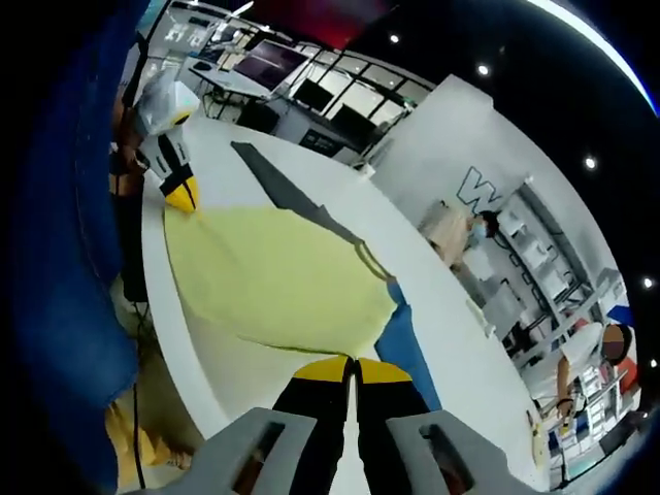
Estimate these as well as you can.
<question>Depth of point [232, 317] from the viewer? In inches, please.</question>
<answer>Its depth is about 8.8 inches.</answer>
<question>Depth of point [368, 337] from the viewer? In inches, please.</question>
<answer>Its depth is about 13.5 inches.</answer>
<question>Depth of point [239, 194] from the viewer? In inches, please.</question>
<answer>Its depth is about 15.1 inches.</answer>
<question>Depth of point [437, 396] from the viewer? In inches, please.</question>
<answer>Its depth is about 13.5 inches.</answer>
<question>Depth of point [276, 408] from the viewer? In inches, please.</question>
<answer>Its depth is about 2.4 inches.</answer>
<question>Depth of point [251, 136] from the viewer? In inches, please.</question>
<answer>Its depth is about 24.4 inches.</answer>
